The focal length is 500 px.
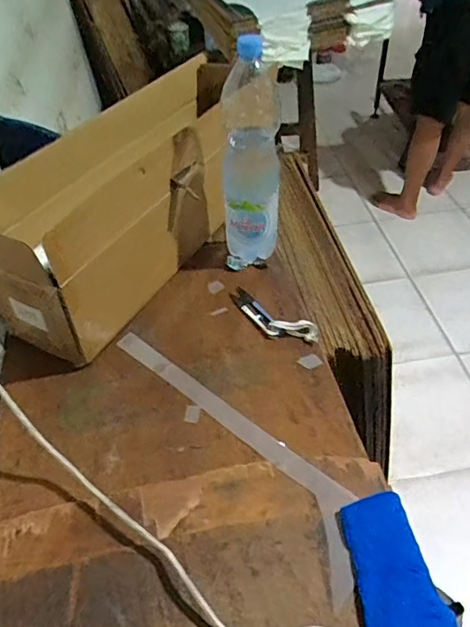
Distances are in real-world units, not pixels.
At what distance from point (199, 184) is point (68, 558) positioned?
541 millimetres

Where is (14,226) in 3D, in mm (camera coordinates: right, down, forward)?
(-301, -119, 679)

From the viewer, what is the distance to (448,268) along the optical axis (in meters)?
1.982

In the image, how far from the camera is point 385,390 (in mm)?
759

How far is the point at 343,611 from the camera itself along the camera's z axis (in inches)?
18.97

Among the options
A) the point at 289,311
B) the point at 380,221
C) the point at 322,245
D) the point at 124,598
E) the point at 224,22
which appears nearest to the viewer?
the point at 124,598

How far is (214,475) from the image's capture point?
59.1cm

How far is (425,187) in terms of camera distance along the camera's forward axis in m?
2.443

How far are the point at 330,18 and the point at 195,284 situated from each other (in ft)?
4.380

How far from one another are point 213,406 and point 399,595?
0.973 ft

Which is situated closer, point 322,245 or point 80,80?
point 322,245

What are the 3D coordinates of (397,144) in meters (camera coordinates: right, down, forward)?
(0.872, -0.908, 2.675)

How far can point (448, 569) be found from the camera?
48.69 inches

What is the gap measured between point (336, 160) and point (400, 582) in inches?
93.00

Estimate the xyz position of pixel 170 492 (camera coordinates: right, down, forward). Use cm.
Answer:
(-7.5, 20.9, 58.3)

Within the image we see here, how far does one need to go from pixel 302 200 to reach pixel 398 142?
1.962m

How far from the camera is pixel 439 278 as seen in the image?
6.367 feet

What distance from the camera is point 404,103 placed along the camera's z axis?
2.586 m

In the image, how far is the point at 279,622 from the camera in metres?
0.483

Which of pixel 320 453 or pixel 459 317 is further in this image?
pixel 459 317

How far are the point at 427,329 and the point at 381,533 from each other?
1.383m

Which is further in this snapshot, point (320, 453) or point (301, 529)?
point (320, 453)

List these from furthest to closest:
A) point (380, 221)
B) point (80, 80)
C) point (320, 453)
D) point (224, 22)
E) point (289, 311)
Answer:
point (80, 80) → point (380, 221) → point (224, 22) → point (289, 311) → point (320, 453)
